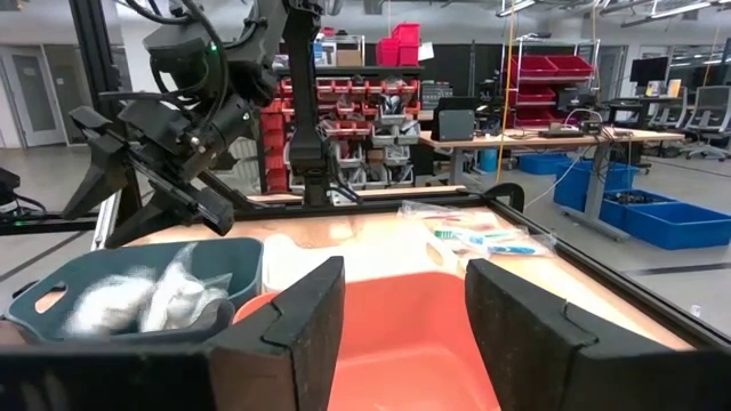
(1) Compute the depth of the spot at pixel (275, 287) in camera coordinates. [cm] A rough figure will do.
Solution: 42
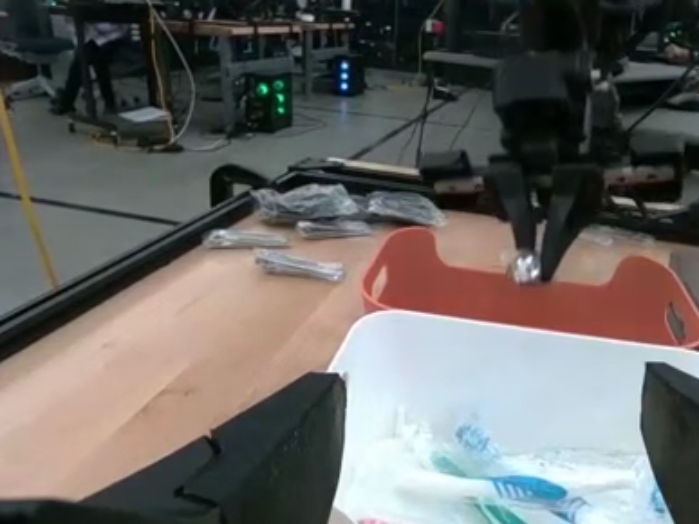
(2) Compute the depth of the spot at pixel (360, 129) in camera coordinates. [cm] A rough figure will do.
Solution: 397
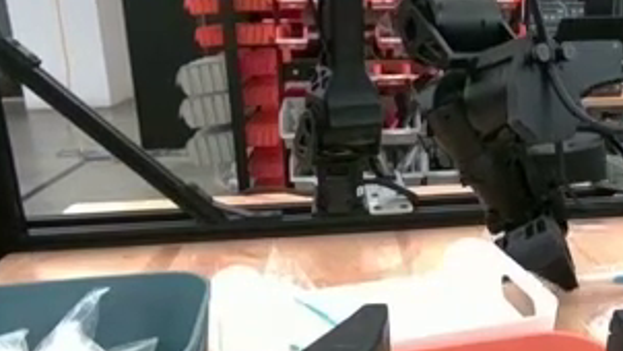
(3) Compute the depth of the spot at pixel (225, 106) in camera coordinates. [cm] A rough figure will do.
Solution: 280
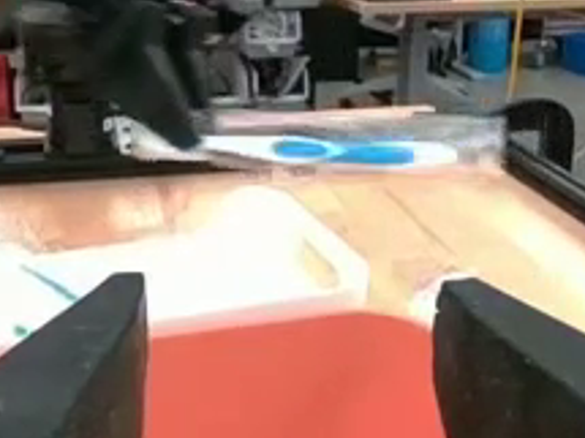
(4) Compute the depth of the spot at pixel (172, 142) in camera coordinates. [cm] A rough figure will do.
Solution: 44
